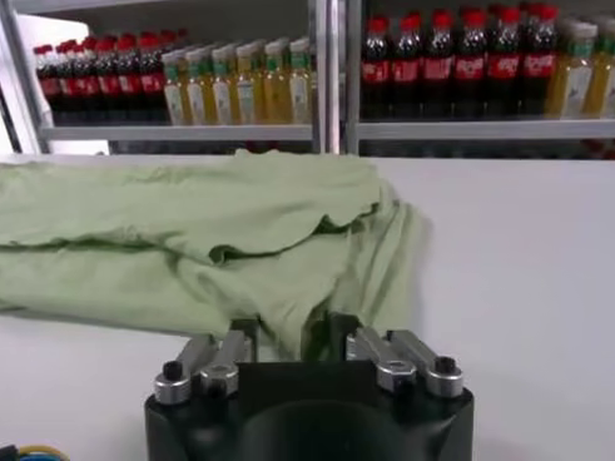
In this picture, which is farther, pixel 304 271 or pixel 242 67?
pixel 242 67

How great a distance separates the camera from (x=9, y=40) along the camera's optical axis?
1.830 metres

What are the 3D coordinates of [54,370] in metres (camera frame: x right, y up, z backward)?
(-0.154, -0.085, -0.241)

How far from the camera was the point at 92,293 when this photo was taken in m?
0.294

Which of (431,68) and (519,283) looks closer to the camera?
(519,283)

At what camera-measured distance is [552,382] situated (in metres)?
0.219

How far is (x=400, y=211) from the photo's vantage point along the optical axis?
0.387 m

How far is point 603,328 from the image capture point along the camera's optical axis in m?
0.255

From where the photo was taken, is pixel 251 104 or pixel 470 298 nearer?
pixel 470 298

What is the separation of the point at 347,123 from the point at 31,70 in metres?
1.750

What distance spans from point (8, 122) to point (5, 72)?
42.78 inches

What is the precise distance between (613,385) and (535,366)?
0.034m

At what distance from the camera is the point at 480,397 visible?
211 mm

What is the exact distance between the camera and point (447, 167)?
0.512 m

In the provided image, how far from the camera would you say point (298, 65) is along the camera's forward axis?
3.435 feet

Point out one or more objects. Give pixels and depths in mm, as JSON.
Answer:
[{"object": "shirt", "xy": [168, 237], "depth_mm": 355}]

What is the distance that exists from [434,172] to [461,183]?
0.044 meters

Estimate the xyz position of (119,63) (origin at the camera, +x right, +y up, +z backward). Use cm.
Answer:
(-52.7, 46.9, -113.6)
